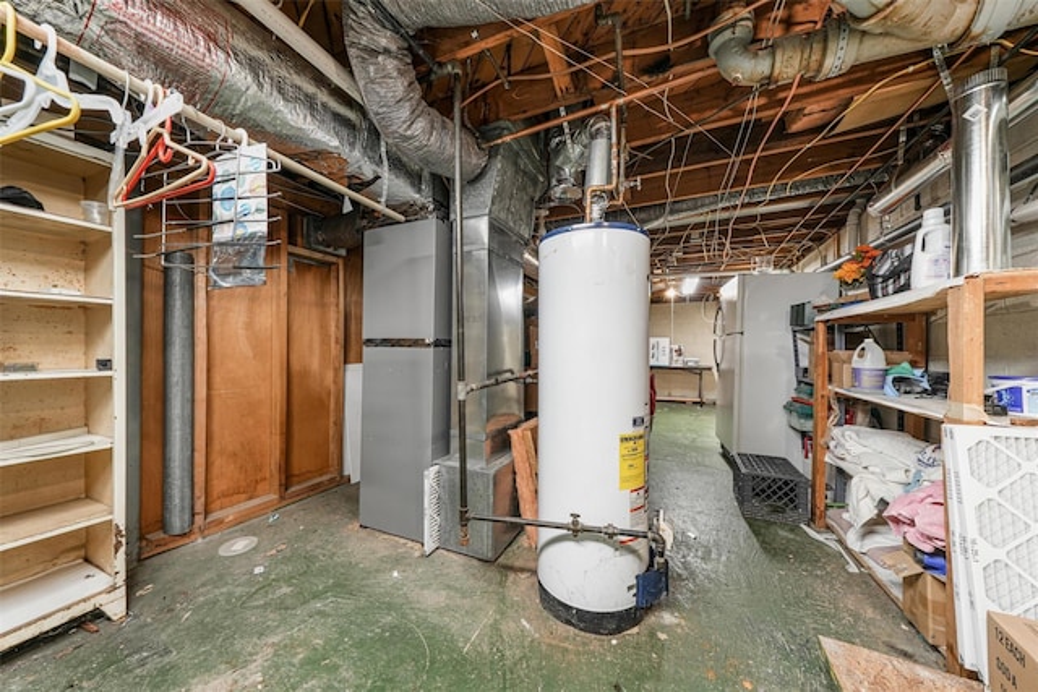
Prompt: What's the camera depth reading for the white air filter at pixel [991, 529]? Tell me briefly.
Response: Roughly 3.9 ft from the viewpoint.

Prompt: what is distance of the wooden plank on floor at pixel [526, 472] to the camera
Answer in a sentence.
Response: Its depth is about 6.3 ft.

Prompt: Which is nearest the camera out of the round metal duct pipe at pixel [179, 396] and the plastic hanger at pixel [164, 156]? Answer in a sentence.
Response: It's the plastic hanger.

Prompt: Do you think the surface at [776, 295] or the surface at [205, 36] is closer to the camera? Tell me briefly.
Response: The surface at [205, 36].

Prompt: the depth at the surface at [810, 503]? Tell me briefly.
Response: Looks like 7.1 ft.

